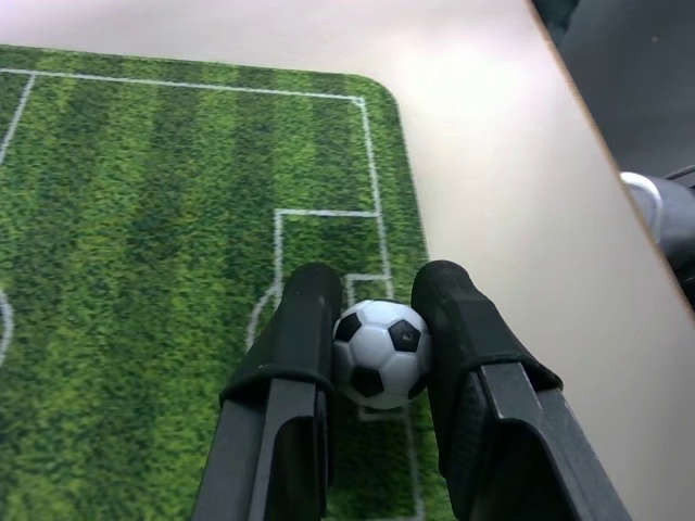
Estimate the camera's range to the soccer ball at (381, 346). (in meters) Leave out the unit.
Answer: 0.079
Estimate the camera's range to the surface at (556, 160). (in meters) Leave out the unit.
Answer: 0.151
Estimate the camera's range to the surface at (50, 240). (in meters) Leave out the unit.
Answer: 0.105
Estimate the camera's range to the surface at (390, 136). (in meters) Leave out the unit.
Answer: 0.141
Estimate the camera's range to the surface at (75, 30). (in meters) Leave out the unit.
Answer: 0.144
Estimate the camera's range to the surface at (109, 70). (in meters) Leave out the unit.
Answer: 0.136
